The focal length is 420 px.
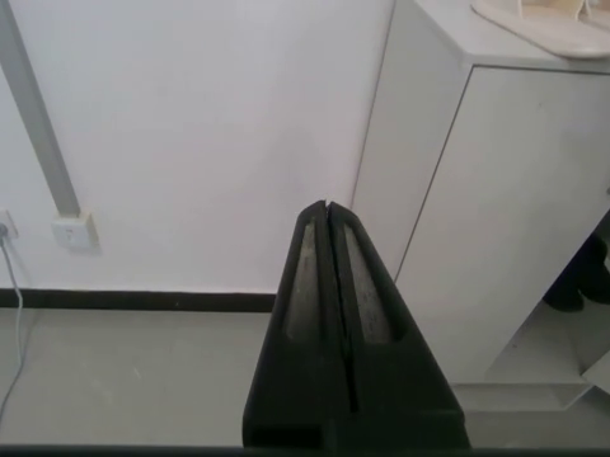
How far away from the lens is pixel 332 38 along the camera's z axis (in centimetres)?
70.6

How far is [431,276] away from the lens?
65.3cm

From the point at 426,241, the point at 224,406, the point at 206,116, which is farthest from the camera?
the point at 224,406

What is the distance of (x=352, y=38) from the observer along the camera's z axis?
0.709 meters

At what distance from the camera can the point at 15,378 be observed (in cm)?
92.2

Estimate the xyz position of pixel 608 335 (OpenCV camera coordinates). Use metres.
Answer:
(0.647, 0.230, 0.892)

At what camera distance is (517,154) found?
516mm

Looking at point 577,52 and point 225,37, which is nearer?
point 577,52

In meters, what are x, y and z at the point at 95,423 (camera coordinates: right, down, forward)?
(-0.464, 0.432, 0.886)

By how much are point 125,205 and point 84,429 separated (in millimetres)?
500

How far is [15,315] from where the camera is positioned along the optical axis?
1020mm

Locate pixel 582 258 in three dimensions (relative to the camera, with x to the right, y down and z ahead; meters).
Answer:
(0.582, 0.063, 0.879)

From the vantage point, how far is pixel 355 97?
77.3cm

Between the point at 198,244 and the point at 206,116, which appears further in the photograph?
the point at 198,244

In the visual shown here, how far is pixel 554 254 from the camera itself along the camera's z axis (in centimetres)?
65.0

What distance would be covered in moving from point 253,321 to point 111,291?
37.1 cm

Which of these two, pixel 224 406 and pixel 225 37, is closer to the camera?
pixel 225 37

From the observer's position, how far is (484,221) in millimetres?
585

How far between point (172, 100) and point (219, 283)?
19.05 inches

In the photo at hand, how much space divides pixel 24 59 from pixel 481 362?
1027 mm

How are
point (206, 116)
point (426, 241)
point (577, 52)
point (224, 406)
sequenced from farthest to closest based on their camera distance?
point (224, 406), point (206, 116), point (426, 241), point (577, 52)

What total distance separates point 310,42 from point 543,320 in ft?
2.929

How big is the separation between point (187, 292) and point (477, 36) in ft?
2.807
